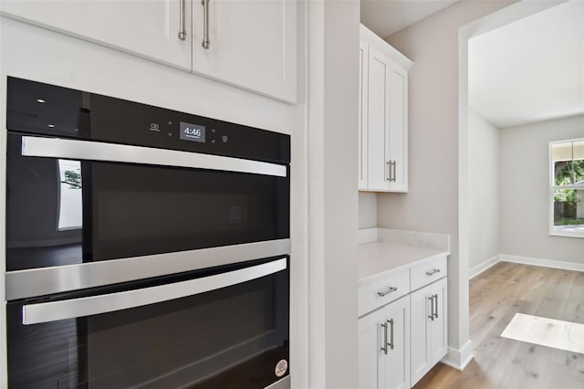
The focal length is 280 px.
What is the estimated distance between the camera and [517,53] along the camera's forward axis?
9.54ft

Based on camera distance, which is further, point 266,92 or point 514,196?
point 514,196

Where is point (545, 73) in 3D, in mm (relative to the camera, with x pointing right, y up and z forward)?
(3000, 1432, 3334)

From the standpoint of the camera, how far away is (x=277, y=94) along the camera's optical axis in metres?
0.93

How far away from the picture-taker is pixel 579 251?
493 centimetres

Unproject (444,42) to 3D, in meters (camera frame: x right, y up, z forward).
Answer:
(1.21, 1.20, 2.23)

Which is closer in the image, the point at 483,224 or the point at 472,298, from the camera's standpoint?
the point at 472,298

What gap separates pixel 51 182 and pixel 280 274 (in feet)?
2.15

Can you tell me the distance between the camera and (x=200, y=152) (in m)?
0.75

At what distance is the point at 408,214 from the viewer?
8.05ft

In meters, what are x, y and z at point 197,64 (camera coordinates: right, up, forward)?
(-0.25, 0.34, 0.74)

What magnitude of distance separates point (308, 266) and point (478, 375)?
202cm

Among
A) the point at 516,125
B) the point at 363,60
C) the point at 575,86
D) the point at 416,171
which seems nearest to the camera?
the point at 363,60

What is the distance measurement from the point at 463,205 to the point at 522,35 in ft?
5.84

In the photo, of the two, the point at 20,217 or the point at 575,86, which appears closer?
the point at 20,217

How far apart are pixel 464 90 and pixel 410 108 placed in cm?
40

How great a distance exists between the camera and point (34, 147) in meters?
0.53

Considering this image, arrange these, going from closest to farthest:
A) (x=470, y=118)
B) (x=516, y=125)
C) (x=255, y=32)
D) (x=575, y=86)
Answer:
1. (x=255, y=32)
2. (x=575, y=86)
3. (x=470, y=118)
4. (x=516, y=125)

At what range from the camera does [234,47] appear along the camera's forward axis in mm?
814

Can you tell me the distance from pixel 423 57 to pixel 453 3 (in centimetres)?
40

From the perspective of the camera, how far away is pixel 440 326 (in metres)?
2.07

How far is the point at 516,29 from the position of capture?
2520 millimetres

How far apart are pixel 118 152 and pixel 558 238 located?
6992 millimetres
